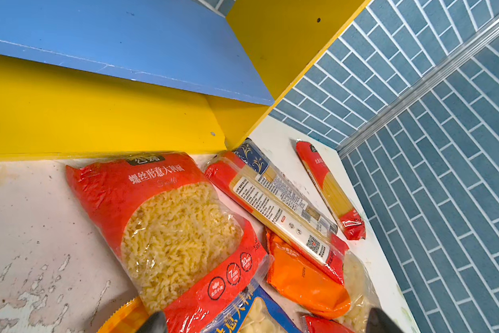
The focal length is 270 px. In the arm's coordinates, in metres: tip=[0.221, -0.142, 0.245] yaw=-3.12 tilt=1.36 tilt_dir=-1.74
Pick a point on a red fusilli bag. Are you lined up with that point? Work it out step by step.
Red fusilli bag: at (173, 227)
Spot straight below the gripper: below the picture
Offset right in the picture ≈ 0.026 m
Offset up in the picture ≈ 0.145 m
Picture right, in the arm's axes = (cos(yaw), sin(yaw)) = (cos(-3.12), sin(-3.12)) = (-1.000, -0.022)
Picture up, in the arm's axes = (-sin(yaw), cos(yaw)) = (0.022, -1.000)
Move = offset right × picture right + offset up × picture up = 0.026 × (-1.000, -0.022) + 0.145 × (0.022, -1.000) = (-0.023, -0.146) m
Target = tip + move = (0.221, -0.142) + (-0.023, -0.146) = (0.198, -0.288) m
Length of the move = √((-0.023)² + (-0.146)²) = 0.148 m
Lined up (within 0.02 m)? 0.148 ≥ 0.02, so no
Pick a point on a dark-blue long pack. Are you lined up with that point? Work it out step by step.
Dark-blue long pack: at (256, 161)
Spot straight below the gripper: below the picture
Offset right in the picture ≈ 0.164 m
Offset up in the picture ≈ 0.363 m
Picture right, in the arm's axes = (cos(yaw), sin(yaw)) = (cos(-3.12), sin(-3.12)) = (-1.000, -0.022)
Picture up, in the arm's axes = (-sin(yaw), cos(yaw)) = (0.022, -1.000)
Move = offset right × picture right + offset up × picture up = 0.164 × (-1.000, -0.022) + 0.363 × (0.022, -1.000) = (-0.156, -0.367) m
Target = tip + move = (0.221, -0.142) + (-0.156, -0.367) = (0.065, -0.509) m
Length of the move = √((-0.156)² + (-0.367)²) = 0.399 m
Lined up (within 0.02 m)? 0.399 ≥ 0.02, so no
